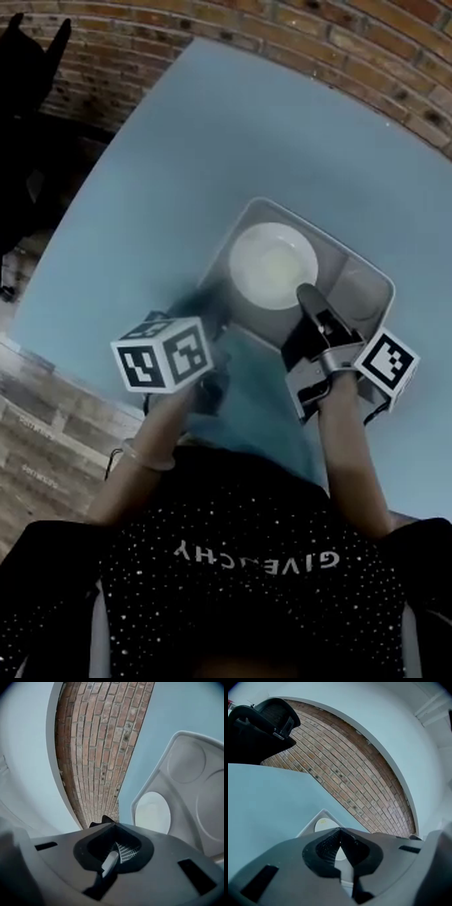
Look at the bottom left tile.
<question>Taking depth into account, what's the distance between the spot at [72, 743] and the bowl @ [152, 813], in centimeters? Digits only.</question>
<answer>71.6</answer>
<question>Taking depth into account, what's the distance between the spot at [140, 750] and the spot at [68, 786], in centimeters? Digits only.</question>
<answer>86.1</answer>
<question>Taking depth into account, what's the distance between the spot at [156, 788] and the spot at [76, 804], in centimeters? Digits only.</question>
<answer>113.6</answer>
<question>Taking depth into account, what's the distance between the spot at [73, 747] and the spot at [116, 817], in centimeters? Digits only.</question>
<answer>126.1</answer>
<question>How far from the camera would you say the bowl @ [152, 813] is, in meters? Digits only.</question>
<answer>0.169</answer>
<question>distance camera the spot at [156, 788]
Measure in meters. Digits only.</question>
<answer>0.170</answer>
